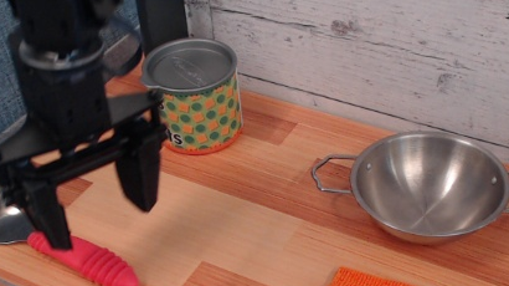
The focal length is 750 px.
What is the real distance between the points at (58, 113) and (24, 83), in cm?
3.6
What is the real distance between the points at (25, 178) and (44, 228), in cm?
3.1
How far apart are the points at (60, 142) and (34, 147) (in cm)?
1.3
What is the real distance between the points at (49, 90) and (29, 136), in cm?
3.2
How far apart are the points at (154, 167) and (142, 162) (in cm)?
1.0
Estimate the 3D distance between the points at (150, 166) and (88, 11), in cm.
9.8
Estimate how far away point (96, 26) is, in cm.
36.3
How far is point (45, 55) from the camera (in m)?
0.359
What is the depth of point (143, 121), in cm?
42.0
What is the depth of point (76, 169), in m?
0.406
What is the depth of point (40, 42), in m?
0.356
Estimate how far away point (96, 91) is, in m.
0.381
